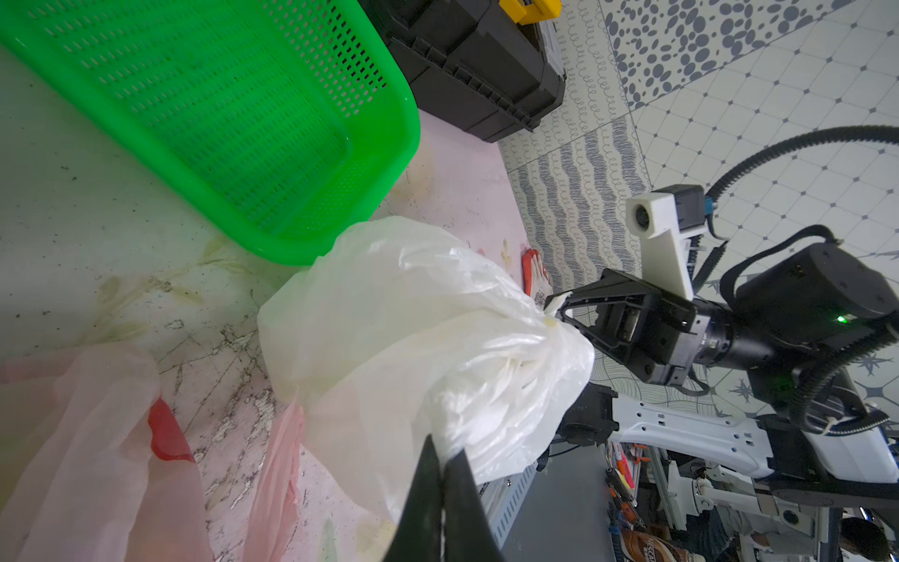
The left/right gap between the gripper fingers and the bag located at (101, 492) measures 13 centimeters to the left.
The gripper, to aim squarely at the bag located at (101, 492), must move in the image down.
